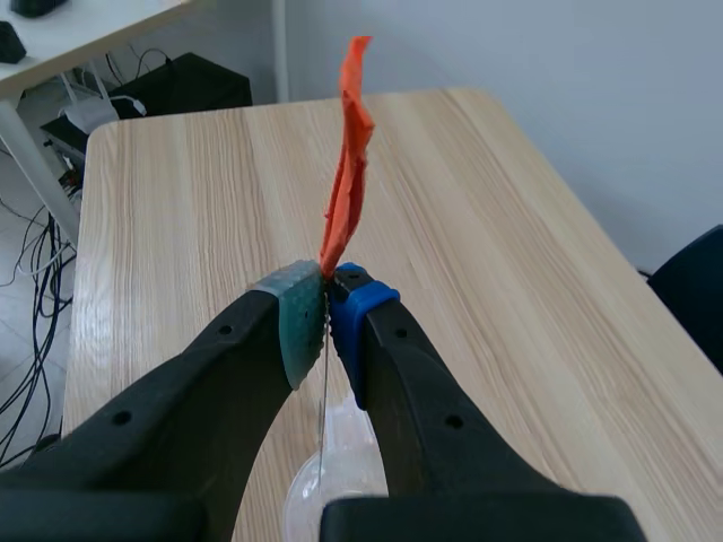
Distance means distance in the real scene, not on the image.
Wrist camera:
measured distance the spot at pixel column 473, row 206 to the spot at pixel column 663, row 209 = 49.5 centimeters.
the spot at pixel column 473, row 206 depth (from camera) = 56.3 centimeters.
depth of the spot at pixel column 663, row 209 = 82.2 centimeters.
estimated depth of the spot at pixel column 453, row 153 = 62.3 centimeters.
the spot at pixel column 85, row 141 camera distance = 100.5 centimeters.
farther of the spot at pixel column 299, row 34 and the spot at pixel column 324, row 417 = The spot at pixel column 299, row 34.
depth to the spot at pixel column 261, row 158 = 58.6 centimeters.
